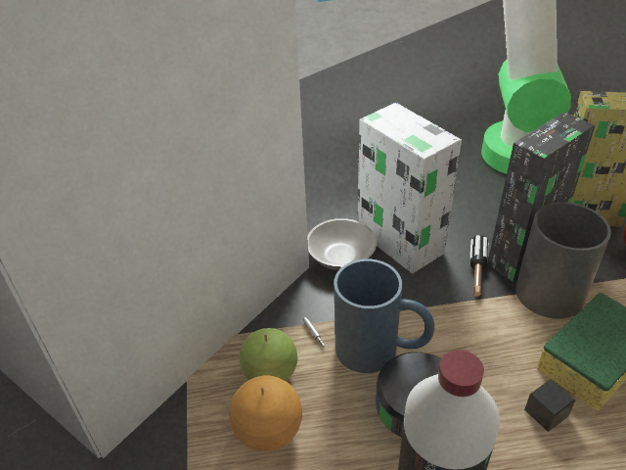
The range from the camera to the sponge at (x=589, y=352) is 62.0 centimetres.
The box at (x=603, y=156) sits deeper in the scene than the mug at (x=373, y=325), by 14.2 centimetres.
The 3D distance between the box at (x=603, y=156) and the sponge at (x=589, y=352) comes to 25.6 centimetres.
The actual distance between the point at (x=544, y=3) and the mug at (x=373, y=325) is close to 45.1 centimetres.
The point at (x=544, y=3) lies at roughly 75.4 centimetres from the camera.
